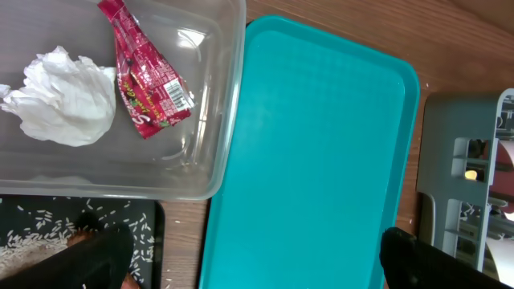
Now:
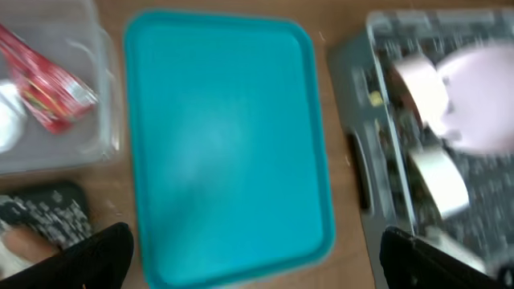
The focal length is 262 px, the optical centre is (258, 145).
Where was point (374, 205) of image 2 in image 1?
hidden
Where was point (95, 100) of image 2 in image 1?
[191, 106]
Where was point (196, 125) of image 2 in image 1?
[281, 153]
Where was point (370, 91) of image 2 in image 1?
[469, 165]
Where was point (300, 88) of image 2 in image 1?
[391, 136]
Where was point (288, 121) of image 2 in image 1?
[370, 168]
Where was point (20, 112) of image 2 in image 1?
[113, 104]
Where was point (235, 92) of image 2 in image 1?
[328, 126]
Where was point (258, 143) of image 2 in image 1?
[335, 185]
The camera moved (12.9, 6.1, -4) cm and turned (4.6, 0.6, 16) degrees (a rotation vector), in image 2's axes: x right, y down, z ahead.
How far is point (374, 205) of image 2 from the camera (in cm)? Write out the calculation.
In image 1: hidden, so can't triangulate
Estimated depth ≈ 45.3 cm
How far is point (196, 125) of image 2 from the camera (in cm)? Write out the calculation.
In image 1: (281, 153)
Lens distortion: small
Corrected for the turn = (281, 153) rotated by (-4.6, -0.6, -16) degrees = (283, 168)
Shift in x = 283 - 196 = 87 px
Pixels from centre = 283 - 258 = 25 px
Depth = (focal length · move right - pixels from centre · move ahead) / shift = (262 · 12.9 - 25 · (-4)) / 87 = (3379.8 - (-100)) / 87 = 3479.8 / 87 = 40.0 cm
